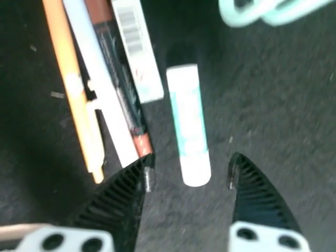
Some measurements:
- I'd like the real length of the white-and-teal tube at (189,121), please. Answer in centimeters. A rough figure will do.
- 9 centimeters.
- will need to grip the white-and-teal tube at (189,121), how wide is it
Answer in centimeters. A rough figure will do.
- 2 centimeters.
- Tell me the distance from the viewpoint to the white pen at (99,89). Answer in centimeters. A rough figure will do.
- 16 centimeters.
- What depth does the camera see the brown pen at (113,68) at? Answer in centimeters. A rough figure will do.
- 16 centimeters.
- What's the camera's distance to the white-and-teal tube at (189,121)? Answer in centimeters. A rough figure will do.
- 16 centimeters.
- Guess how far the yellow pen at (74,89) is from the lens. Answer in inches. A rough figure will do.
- 6 inches.
